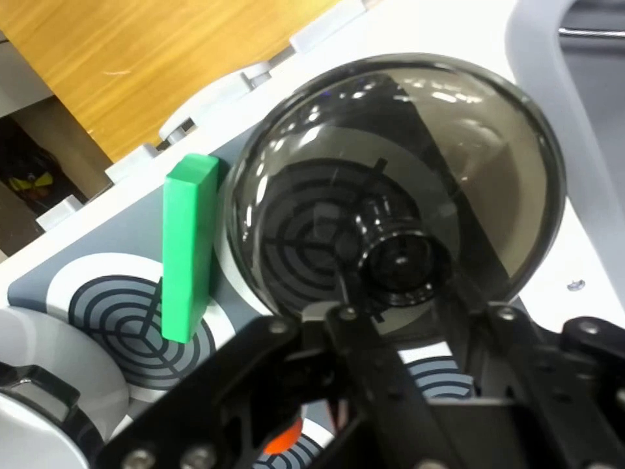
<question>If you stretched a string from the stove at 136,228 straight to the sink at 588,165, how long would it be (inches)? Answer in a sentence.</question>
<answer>The distance from the stove at 136,228 to the sink at 588,165 is 8.0 inches.</answer>
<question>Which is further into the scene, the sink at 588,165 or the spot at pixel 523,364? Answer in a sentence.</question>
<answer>Measured from the camera, the farther of the sink at 588,165 and the spot at pixel 523,364 is the sink at 588,165.</answer>
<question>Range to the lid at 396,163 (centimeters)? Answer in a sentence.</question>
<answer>From where the picture was taken, the lid at 396,163 is about 15.5 centimeters away.</answer>
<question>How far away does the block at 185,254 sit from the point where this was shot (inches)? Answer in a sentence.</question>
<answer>The block at 185,254 lies at roughly 8.2 inches from the camera.</answer>
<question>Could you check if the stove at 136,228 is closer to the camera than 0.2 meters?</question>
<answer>no</answer>
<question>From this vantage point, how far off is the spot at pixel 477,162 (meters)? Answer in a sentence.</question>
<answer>The spot at pixel 477,162 lies at roughly 0.156 meters from the camera.</answer>
